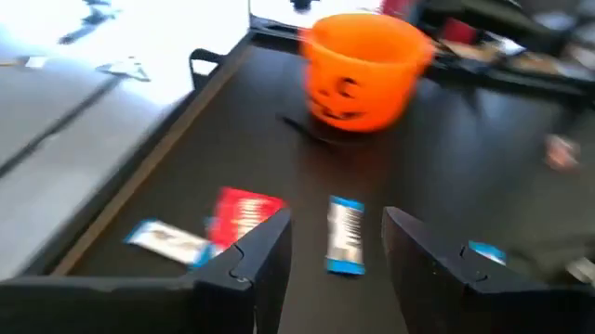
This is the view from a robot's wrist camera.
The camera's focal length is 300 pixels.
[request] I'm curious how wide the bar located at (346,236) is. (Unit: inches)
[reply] About 1.5 inches.
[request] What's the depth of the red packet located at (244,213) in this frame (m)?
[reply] About 0.355 meters.
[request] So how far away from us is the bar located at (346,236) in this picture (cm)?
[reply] About 35.1 centimeters.
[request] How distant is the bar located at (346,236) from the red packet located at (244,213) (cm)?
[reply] About 12.3 centimeters.
